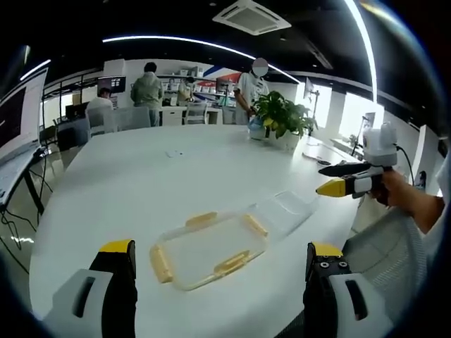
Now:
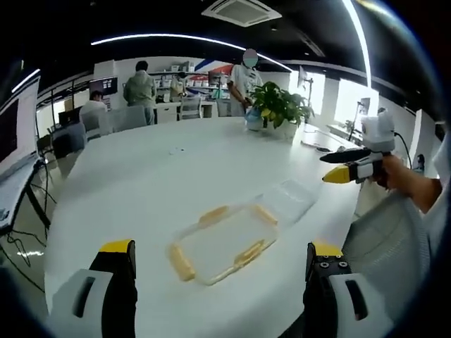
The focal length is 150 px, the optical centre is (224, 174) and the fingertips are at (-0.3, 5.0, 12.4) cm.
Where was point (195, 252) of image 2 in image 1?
[177, 255]
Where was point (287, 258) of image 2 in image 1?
[274, 271]
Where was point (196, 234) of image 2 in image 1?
[182, 237]
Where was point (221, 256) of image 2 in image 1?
[203, 263]
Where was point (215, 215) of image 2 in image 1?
[203, 220]
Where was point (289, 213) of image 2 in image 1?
[282, 225]
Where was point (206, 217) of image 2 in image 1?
[193, 222]
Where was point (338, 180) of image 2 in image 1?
[333, 193]
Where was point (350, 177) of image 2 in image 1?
[346, 190]
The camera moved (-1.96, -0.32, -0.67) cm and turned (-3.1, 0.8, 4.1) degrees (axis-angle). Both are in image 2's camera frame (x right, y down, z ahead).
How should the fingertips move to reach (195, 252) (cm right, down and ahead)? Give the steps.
Same point in image 1: (177, 255)
Lens distortion: too large to triangulate
Depth by eye ~ 21.5 cm
Right of the camera ~ -4.5 cm
Down from the camera ~ 12.6 cm
Offset = (right, down, depth) - fingertips = (-4.5, 12.6, 21.5) - (-0.3, 5.0, 12.4) = (-4.2, 7.6, 9.1) cm
Between the fingers? no
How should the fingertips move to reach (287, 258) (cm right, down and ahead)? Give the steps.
Same point in image 1: (274, 271)
Lens distortion: too large to triangulate
Depth by eye ~ 20.8 cm
Right of the camera ~ 10.8 cm
Down from the camera ~ 14.3 cm
Offset = (right, down, depth) - fingertips = (10.8, 14.3, 20.8) - (-0.3, 5.0, 12.4) = (11.1, 9.3, 8.4) cm
Between the fingers? no
